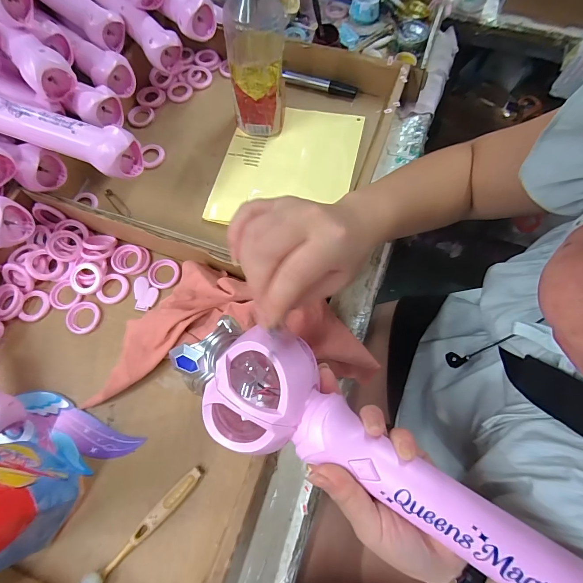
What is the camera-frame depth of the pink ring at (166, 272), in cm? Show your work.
Opposite edges: (147, 274), (180, 274)
Real size across the line of sight ≈ 4.0 cm
Size in the image = 180 − 147 = 33 px
Focal length ≈ 330 px
Depth = focal length × real size / size in the image = 330 × 4.0 / 33 = 40.0 cm
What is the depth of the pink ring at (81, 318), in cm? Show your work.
Opposite edges: (65, 317), (101, 317)
Real size across the line of sight ≈ 4.1 cm
Size in the image = 101 − 65 = 36 px
Depth = focal length × real size / size in the image = 330 × 4.1 / 36 = 37.6 cm
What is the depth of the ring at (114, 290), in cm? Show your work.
Opposite edges: (95, 292), (129, 292)
Real size across the line of sight ≈ 3.9 cm
Size in the image = 129 − 95 = 34 px
Depth = focal length × real size / size in the image = 330 × 3.9 / 34 = 37.9 cm
